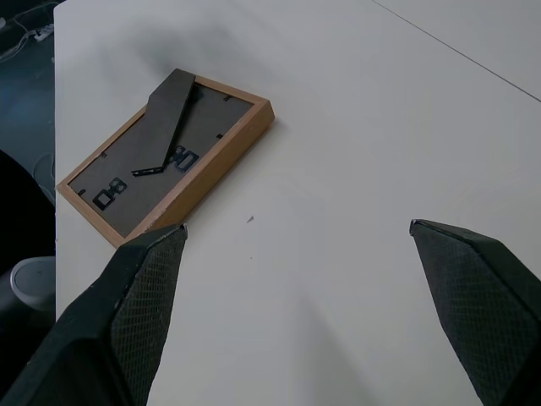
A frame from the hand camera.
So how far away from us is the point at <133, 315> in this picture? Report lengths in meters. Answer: About 0.064 metres
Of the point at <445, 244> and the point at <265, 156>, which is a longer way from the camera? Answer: The point at <265, 156>
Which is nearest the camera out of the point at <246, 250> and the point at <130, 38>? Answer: The point at <246, 250>
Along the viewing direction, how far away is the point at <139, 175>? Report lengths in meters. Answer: About 0.271 metres
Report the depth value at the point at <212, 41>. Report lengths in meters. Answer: About 0.408 metres
